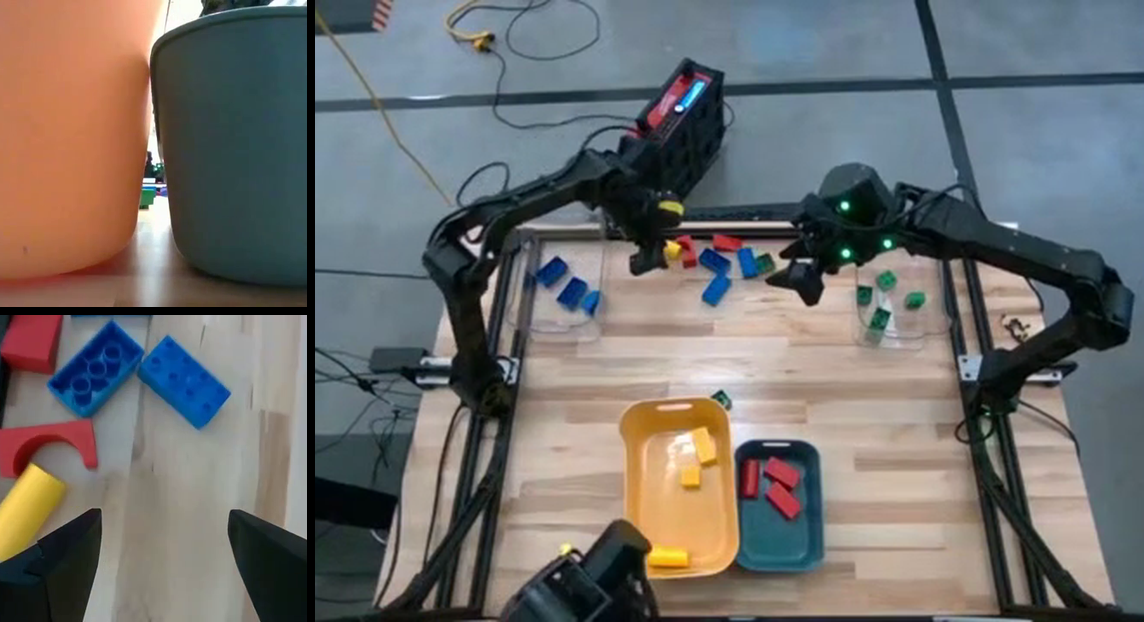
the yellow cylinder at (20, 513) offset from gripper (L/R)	8cm left.
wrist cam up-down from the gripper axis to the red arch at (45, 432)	2cm up.
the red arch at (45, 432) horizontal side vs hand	Left.
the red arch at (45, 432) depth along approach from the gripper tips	7cm.
